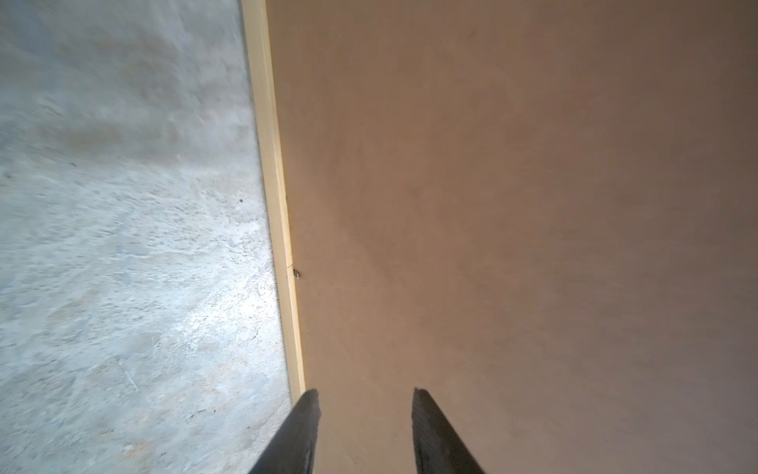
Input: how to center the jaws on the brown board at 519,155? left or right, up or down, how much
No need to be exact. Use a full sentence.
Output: To center the brown board at 519,155 on the tool axis, the gripper moves 5 cm to the right and 7 cm up.
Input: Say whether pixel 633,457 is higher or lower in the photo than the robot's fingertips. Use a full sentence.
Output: Pixel 633,457 is lower in the photo.
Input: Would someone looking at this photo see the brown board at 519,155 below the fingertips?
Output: No.
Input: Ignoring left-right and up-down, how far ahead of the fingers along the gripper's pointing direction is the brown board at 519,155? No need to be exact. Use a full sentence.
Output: The axial distance from the jaws to the brown board at 519,155 is 3 cm.
